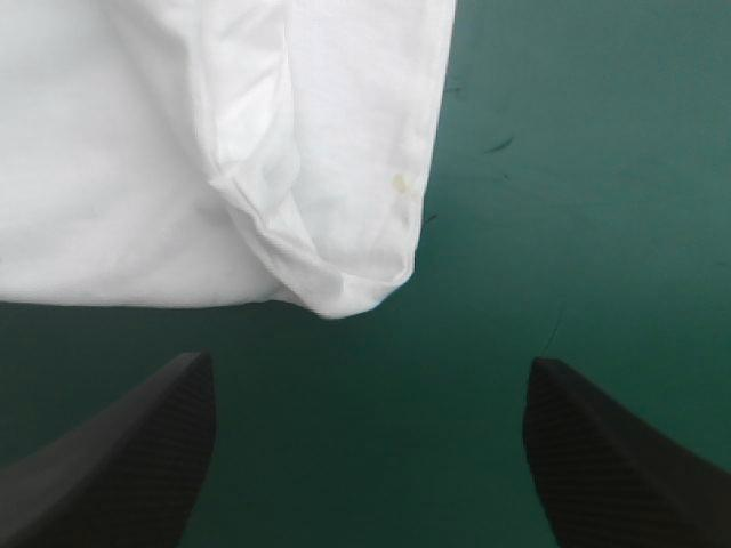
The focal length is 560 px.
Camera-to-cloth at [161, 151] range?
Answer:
Depth: 171mm.
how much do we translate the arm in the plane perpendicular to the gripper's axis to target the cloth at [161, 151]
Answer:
The move is 63mm to the left and 40mm up.
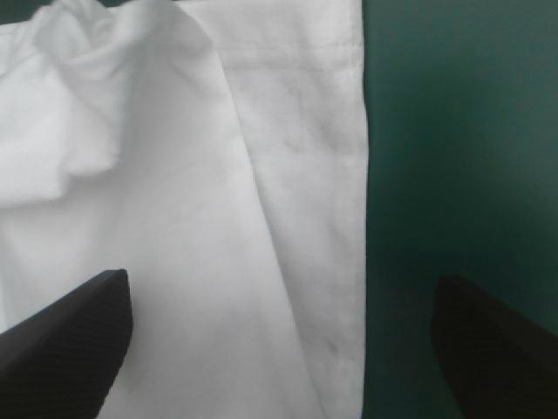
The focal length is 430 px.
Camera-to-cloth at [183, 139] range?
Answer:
Depth: 151mm.
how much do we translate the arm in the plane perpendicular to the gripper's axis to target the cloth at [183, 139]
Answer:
The move is 34mm to the left and 36mm up.
